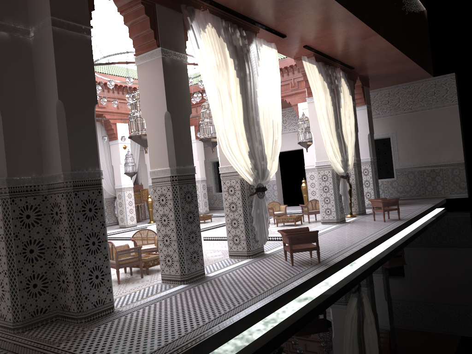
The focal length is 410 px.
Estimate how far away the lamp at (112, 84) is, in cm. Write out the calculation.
Endpoints: (111, 81), (115, 107)
Physical span ~ 34.6 cm
Span in the image = sqrt((115 - 111)**2 + (107 - 81)**2) = 26 px
Distance from the camera = focal length * physical span / span in the image = 410 * 34.6 / 26 = 545.6 cm
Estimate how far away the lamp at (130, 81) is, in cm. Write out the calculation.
Endpoints: (127, 61), (126, 101)
Physical span ~ 34.5 cm
Span in the image = sqrt((127 - 126)**2 + (101 - 61)**2) = 40 px
Distance from the camera = focal length * physical span / span in the image = 410 * 34.5 / 40 = 353.6 cm
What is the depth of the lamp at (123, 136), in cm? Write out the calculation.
Endpoints: (120, 118), (125, 140)
Physical span ~ 35.2 cm
Span in the image = sqrt((125 - 120)**2 + (140 - 118)**2) = 23 px
Distance from the camera = focal length * physical span / span in the image = 410 * 35.2 / 23 = 627.5 cm
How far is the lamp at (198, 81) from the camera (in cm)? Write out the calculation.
Endpoints: (194, 73), (199, 101)
Physical span ~ 26.9 cm
Span in the image = sqrt((199 - 194)**2 + (101 - 73)**2) = 28 px
Distance from the camera = focal length * physical span / span in the image = 410 * 26.9 / 28 = 393.9 cm
